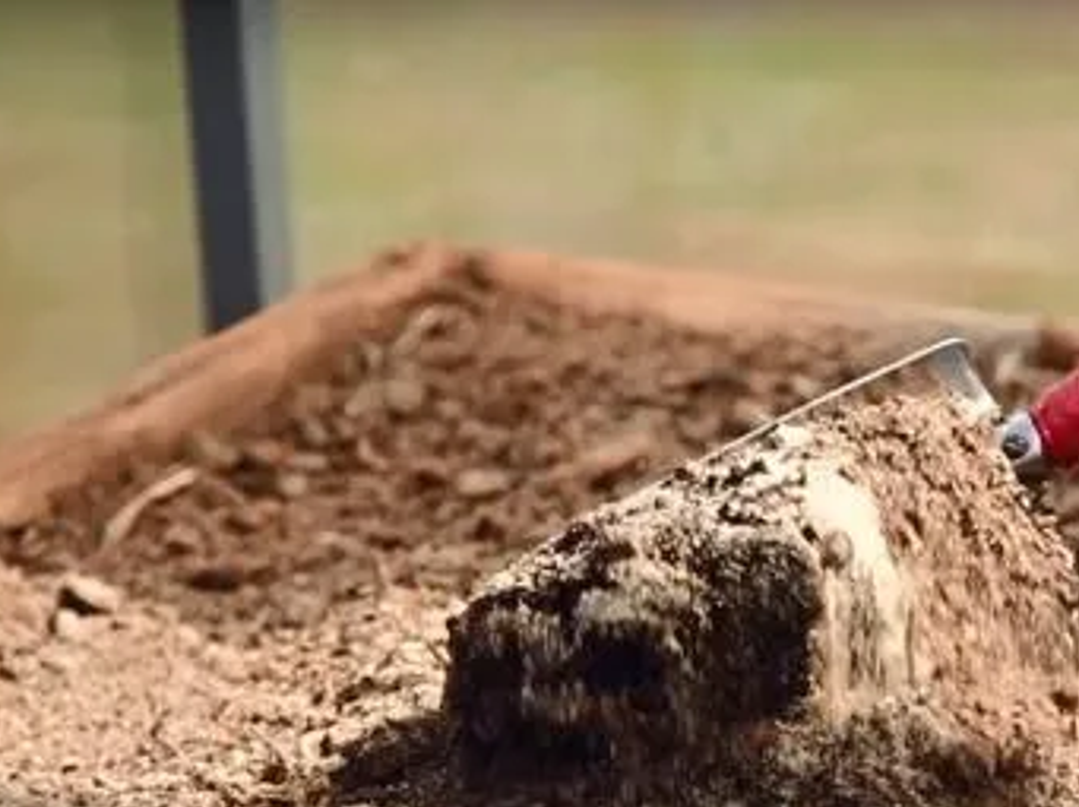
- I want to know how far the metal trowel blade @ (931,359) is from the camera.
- Approximately 136.4 centimeters.
